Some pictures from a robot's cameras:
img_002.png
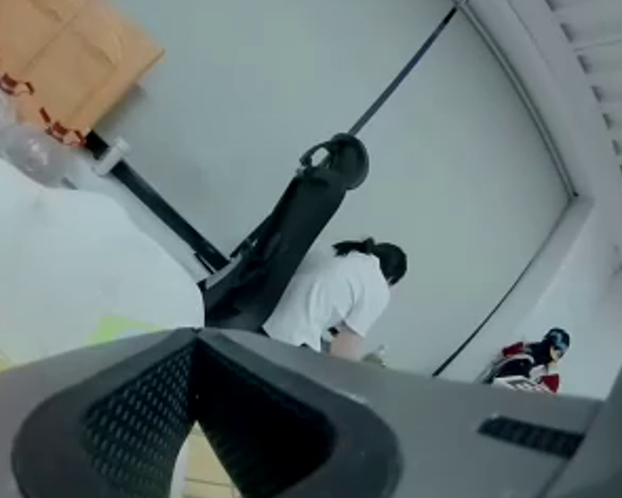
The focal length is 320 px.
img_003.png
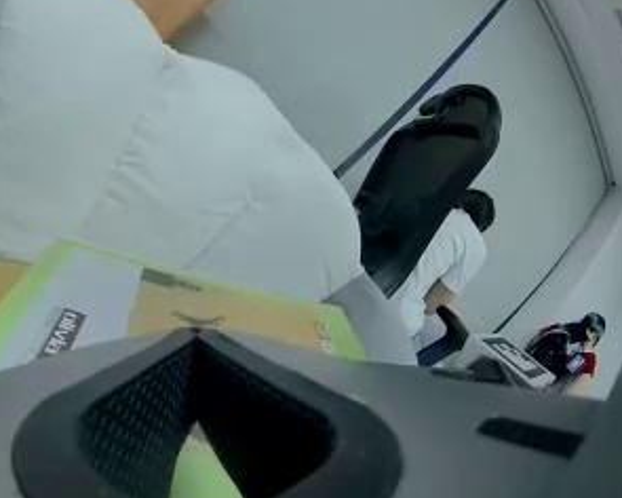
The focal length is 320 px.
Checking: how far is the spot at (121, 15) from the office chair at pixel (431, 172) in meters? I get 0.76 metres.
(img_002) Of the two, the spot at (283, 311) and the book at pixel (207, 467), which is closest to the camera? The book at pixel (207, 467) is in front.
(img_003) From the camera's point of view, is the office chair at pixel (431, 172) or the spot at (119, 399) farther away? I think the office chair at pixel (431, 172).
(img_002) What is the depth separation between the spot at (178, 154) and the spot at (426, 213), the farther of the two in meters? Roughly 0.57 metres.
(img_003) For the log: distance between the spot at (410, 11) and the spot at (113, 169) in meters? About 1.62 metres, straight-line.
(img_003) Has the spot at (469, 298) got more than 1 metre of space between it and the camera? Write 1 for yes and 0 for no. 1
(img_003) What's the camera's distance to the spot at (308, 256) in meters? Approximately 0.44 metres.
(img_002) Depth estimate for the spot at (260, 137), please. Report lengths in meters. Depth: 1.45 metres.
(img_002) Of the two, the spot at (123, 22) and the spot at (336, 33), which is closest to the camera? Pretty sure it's the spot at (123, 22).
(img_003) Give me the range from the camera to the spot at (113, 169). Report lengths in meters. Around 0.28 metres.
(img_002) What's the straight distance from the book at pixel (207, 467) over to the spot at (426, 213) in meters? Roughly 1.71 metres.
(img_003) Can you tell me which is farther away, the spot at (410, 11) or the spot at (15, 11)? It would be the spot at (410, 11).
